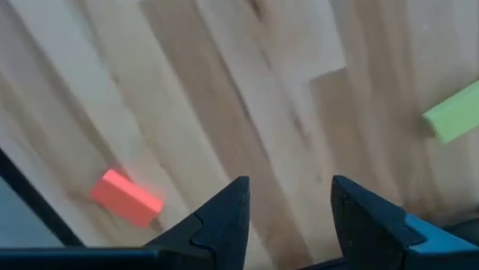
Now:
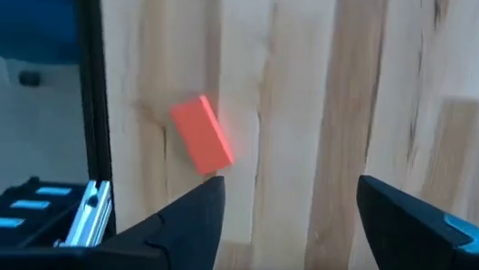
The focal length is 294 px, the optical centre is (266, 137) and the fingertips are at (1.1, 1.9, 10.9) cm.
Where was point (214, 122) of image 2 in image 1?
[127, 188]
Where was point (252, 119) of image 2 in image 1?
[158, 170]
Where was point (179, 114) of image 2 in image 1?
[97, 192]
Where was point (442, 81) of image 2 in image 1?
[298, 67]
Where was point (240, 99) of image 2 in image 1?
[139, 159]
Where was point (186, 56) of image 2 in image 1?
[78, 146]
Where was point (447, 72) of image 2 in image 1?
[299, 57]
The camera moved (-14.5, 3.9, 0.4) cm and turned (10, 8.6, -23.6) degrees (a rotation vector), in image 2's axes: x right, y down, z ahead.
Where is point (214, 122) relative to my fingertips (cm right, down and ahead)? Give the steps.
Same point in image 1: (127, 188)
Lens distortion: small
Corrected for the turn = (127, 188) rotated by (-10, -8.6, 23.6) degrees = (43, 170)
Disparity in x = 43 - 214 = -171 px
Pixels from centre = 43 - 266 = -223 px
Depth = (focal length * move right - pixels from centre * move ahead) / disparity = (294 * (-14.5) - (-223) * 0.4) / (-171) = (-4263 - (-89.2)) / (-171) = -4173.8 / (-171) = 24.4 cm
Right of the camera = (x - centre x) * depth / focal length = (214 - 266) * 24.4 / 294 = -4.3 cm
Down from the camera = (y - centre y) * depth / focal length = (122 - 137) * 24.4 / 294 = -1.2 cm
Offset = (right, down, depth) - fingertips = (-4.3, -1.2, 24.4) - (1.1, 1.9, 10.9) = (-5.4, -3.1, 13.5) cm
Is that point where the fingertips would close? no
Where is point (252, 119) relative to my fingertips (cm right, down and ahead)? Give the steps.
Same point in image 1: (158, 170)
Lens distortion: small
Corrected for the turn = (158, 170) rotated by (-10, -8.6, 23.6) degrees = (87, 166)
Disparity in x = 87 - 252 = -165 px
Pixels from centre = 87 - 266 = -179 px
Depth = (focal length * move right - pixels from centre * move ahead) / disparity = (294 * (-14.5) - (-179) * 0.4) / (-165) = (-4263 - (-71.6)) / (-165) = -4191.4 / (-165) = 25.4 cm
Right of the camera = (x - centre x) * depth / focal length = (252 - 266) * 25.4 / 294 = -1.2 cm
Down from the camera = (y - centre y) * depth / focal length = (119 - 137) * 25.4 / 294 = -1.6 cm
Offset = (right, down, depth) - fingertips = (-1.2, -1.6, 25.4) - (1.1, 1.9, 10.9) = (-2.3, -3.5, 14.5) cm
Is that point where the fingertips would close? no
